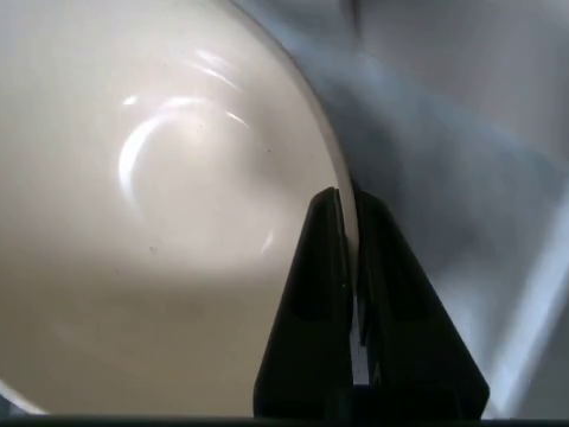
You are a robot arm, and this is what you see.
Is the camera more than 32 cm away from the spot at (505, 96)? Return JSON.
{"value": true}
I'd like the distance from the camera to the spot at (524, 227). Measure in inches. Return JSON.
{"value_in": 23.1}
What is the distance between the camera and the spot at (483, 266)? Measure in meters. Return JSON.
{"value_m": 0.613}
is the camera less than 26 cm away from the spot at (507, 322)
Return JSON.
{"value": false}
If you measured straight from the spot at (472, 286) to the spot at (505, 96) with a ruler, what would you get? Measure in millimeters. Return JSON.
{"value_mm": 335}
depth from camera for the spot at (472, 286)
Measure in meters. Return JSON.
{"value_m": 0.623}
